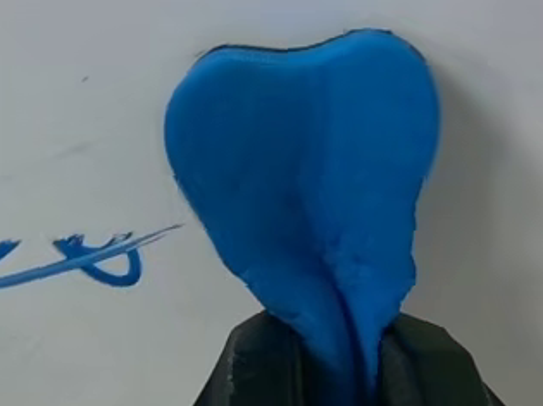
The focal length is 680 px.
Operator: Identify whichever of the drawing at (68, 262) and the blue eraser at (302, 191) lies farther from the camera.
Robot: drawing
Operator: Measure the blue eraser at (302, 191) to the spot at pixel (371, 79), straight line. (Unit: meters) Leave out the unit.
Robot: 0.018
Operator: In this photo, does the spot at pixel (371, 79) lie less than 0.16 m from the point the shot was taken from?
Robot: yes
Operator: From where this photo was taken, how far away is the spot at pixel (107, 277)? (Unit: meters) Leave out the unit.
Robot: 0.122
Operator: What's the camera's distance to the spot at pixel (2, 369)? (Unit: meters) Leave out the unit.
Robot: 0.130
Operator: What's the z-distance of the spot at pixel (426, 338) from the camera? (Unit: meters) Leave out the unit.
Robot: 0.083
